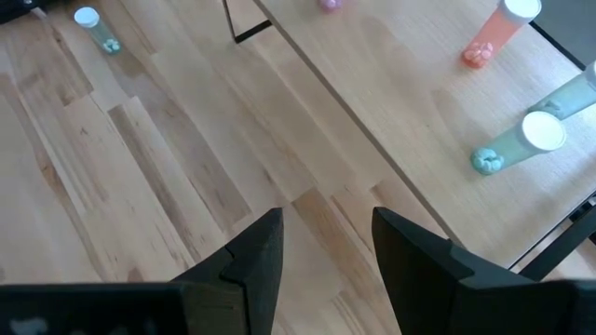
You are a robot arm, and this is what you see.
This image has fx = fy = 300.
Which side of the salmon-pink medicine bottle seen at (504, 19) is the inner side, facing the white cap seen at (86, 15), in the image, right or left?
(1) left
(2) right
Answer:
1
Measuring how far the white cap seen at (86, 15) is from the salmon-pink medicine bottle seen at (504, 19), with the tape's end hooked on the white cap seen at (86, 15), which way does the tape run across the photo: right or left?
(1) right
(2) left
Answer:
1
Suppose one were moved onto the camera's line of sight to the other, both keeping their distances. Which of the white cap seen at (86, 15) or the salmon-pink medicine bottle seen at (504, 19) would do the blocking?
(1) the salmon-pink medicine bottle
(2) the white cap
Answer:
1
Towing the white cap seen at (86, 15) and the salmon-pink medicine bottle seen at (504, 19) away from the lens together, is the salmon-pink medicine bottle seen at (504, 19) the trailing one?
(1) no
(2) yes
Answer:
2
